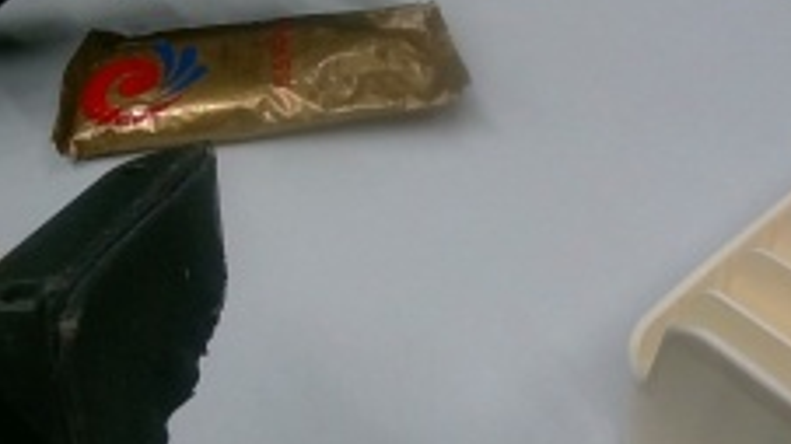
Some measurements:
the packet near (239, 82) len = 193 mm
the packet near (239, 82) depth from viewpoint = 366 mm
